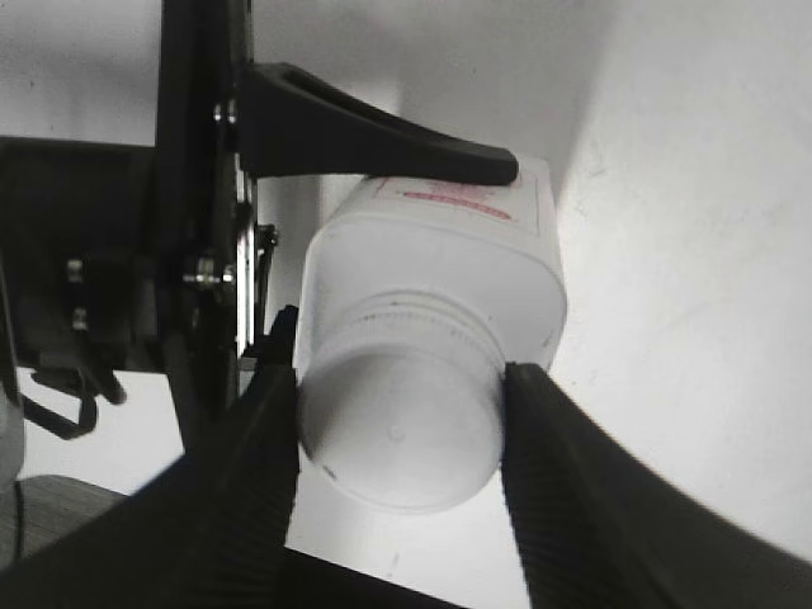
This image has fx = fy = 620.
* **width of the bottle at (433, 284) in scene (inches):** 2
